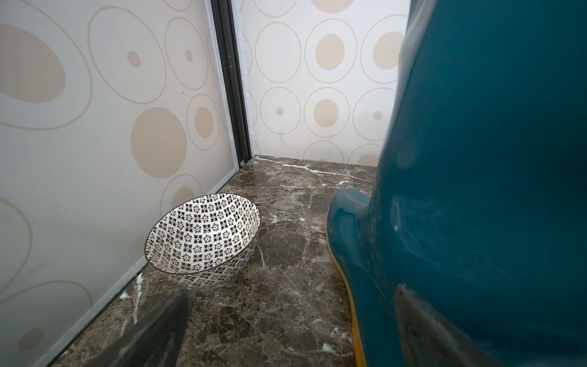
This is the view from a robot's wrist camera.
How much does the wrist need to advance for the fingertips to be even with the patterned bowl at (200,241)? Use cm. roughly 14.4 cm
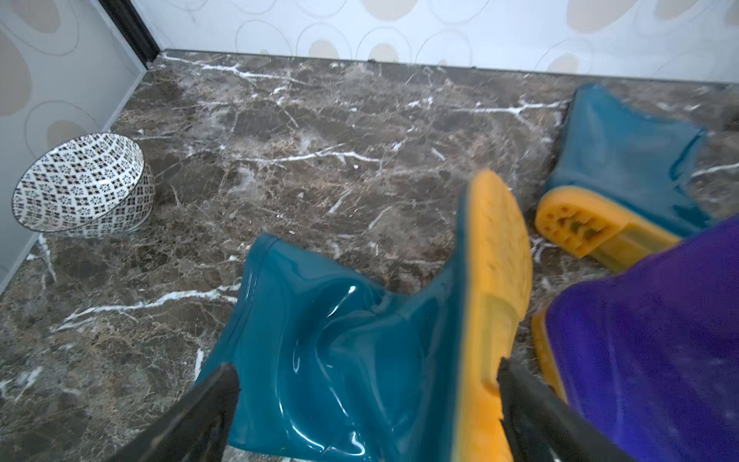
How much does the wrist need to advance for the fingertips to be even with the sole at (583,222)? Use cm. roughly 18.5 cm
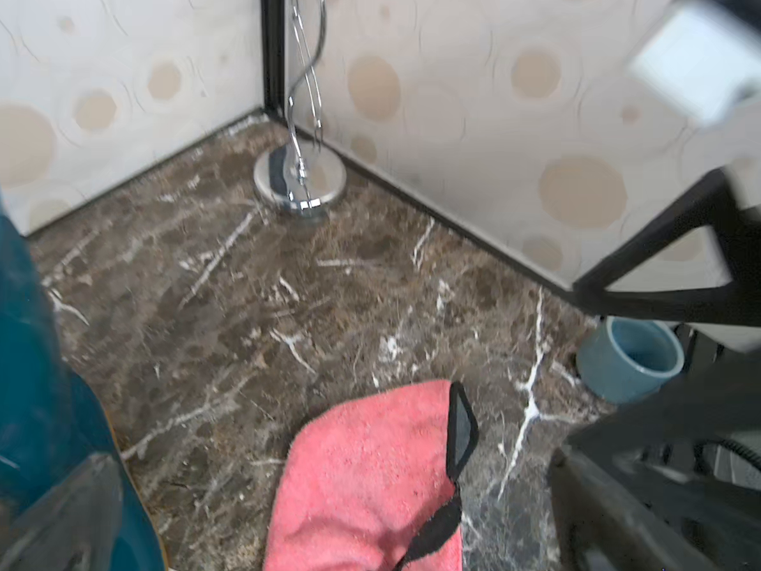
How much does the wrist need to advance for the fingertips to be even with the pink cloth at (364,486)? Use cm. roughly 18.1 cm
